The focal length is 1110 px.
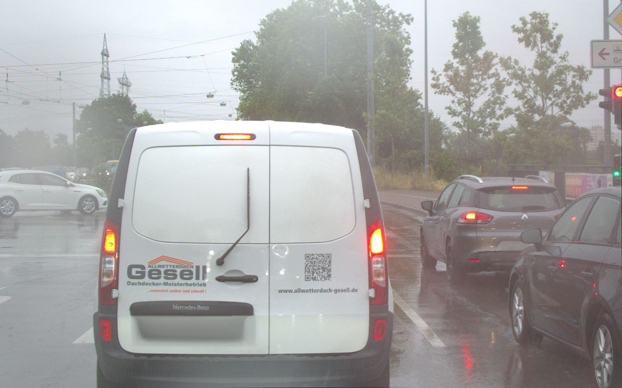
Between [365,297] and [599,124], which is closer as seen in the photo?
[365,297]

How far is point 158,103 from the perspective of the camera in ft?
20.4

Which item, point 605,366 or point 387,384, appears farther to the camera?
point 605,366

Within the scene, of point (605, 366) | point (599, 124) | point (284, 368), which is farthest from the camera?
point (599, 124)

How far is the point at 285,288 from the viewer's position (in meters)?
6.16

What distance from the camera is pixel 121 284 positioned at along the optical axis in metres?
6.20

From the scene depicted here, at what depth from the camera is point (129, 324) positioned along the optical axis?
619cm

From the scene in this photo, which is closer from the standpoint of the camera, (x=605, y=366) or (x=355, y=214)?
(x=355, y=214)

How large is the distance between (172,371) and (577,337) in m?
2.43

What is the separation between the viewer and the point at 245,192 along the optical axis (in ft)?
20.2

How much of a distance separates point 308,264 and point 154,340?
94 centimetres

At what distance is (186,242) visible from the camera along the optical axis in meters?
6.20

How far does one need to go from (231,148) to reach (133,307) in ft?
3.39

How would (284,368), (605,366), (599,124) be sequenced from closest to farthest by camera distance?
1. (284,368)
2. (605,366)
3. (599,124)

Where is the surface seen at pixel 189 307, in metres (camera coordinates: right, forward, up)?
(-0.66, 6.15, -0.65)

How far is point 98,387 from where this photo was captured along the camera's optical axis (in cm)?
608

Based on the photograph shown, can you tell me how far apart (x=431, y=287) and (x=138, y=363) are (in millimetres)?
1678

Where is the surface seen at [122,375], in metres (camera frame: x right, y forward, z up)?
(-1.03, 6.14, -1.02)

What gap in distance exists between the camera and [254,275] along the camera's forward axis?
616cm

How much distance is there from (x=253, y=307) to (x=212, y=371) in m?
0.41

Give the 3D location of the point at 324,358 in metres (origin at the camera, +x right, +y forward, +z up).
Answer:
(0.08, 6.18, -0.93)

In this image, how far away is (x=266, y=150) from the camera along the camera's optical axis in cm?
625

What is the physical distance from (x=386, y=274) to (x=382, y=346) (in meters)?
0.40
